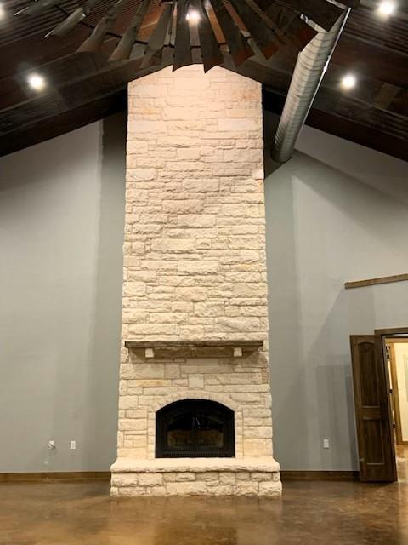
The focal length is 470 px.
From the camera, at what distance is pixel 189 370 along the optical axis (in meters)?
5.69

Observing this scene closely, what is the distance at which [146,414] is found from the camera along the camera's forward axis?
555 centimetres

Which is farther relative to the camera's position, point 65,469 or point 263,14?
point 65,469

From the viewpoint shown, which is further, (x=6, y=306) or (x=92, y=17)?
(x=6, y=306)

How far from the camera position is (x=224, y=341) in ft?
18.1

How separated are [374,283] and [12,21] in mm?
5167

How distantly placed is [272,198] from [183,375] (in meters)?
2.90

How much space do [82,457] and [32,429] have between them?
0.74m

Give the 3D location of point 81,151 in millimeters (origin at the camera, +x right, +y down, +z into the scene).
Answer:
(-1789, -1765, 6898)

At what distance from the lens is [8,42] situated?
4848 millimetres

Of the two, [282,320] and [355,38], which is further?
[282,320]

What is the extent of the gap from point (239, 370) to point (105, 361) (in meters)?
1.84

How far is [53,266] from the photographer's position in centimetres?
659

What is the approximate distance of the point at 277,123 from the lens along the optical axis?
7141 millimetres

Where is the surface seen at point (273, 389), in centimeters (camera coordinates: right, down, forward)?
(93, 157, 638)

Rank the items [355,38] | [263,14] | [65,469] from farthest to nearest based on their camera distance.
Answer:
[65,469] → [355,38] → [263,14]

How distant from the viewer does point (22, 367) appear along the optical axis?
20.7 ft

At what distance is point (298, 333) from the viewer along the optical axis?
6512mm

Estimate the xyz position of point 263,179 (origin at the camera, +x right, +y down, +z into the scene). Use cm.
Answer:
(77, -121, 616)

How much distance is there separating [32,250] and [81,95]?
220 cm

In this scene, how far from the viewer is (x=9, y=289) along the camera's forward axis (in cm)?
651

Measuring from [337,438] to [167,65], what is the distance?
17.9 feet

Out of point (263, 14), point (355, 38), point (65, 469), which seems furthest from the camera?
point (65, 469)
